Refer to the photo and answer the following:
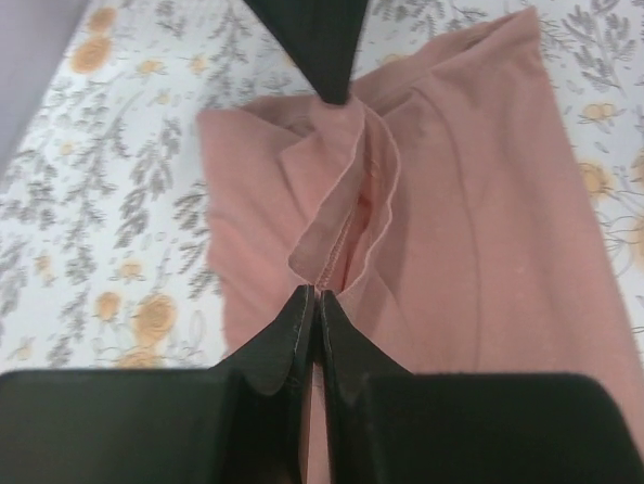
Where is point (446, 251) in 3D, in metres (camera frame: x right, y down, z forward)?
(0.065, 0.005, 0.225)

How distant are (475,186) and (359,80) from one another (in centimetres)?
10.6

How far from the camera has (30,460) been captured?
2.9 centimetres

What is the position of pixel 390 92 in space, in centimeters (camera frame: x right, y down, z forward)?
(4.4, -9.5, 27.2)

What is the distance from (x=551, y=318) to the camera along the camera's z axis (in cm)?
20.1

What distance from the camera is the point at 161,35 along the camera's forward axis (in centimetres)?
36.1

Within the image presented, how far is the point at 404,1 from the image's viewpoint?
313 mm

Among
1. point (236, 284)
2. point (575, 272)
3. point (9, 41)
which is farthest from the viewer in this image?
point (9, 41)

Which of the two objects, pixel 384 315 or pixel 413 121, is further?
pixel 413 121

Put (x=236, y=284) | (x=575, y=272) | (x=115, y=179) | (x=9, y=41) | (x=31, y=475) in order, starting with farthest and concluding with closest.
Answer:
(x=9, y=41)
(x=115, y=179)
(x=236, y=284)
(x=575, y=272)
(x=31, y=475)

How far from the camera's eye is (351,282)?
0.198 meters

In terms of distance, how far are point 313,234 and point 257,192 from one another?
0.212 ft

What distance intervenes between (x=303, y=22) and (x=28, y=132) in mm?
297

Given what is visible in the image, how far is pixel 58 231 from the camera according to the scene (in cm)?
31.1

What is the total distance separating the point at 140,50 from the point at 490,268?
1.088 ft

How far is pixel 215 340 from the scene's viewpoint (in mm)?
254

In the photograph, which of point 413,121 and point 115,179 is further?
point 115,179

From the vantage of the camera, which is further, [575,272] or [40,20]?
[40,20]

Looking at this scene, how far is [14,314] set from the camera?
0.294 m

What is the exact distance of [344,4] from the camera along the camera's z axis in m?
0.177

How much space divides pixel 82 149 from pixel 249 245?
19.0 cm

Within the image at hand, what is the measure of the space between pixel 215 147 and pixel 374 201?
0.106 meters

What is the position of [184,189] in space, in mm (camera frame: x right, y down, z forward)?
(-96, -37, 298)
